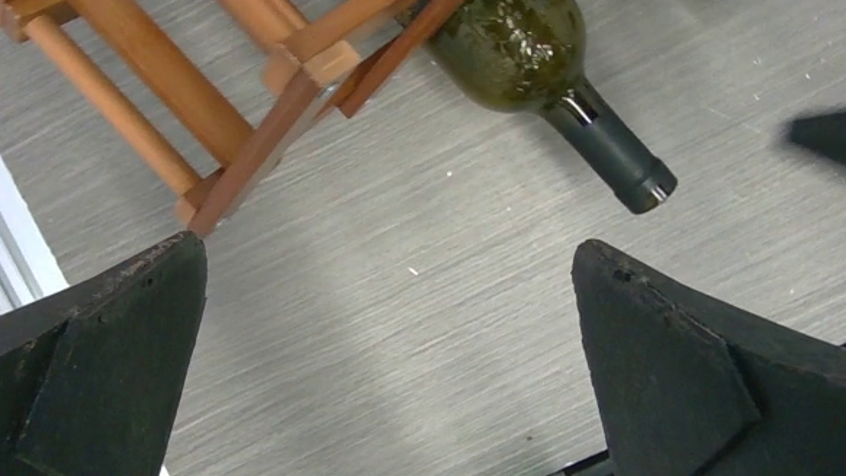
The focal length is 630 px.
(1) Is the fingertip distance to the bottle seen at (507, 45) shorter than 0.35 metres?
(a) Yes
(b) No
Solution: a
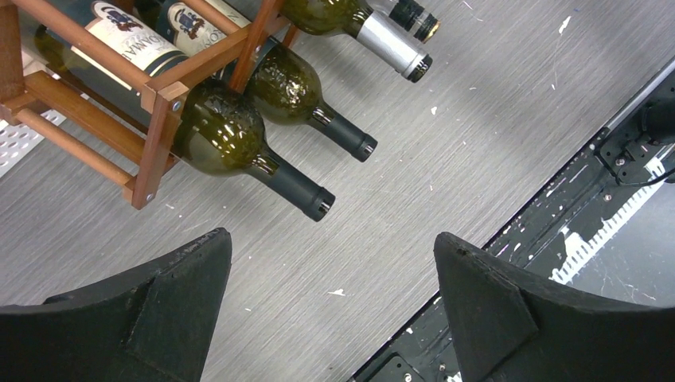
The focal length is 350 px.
(2) Is the fingertip distance to the greenish labelled bottle seen at (324, 17) shorter than 0.1 metres?
(a) Yes
(b) No
Solution: b
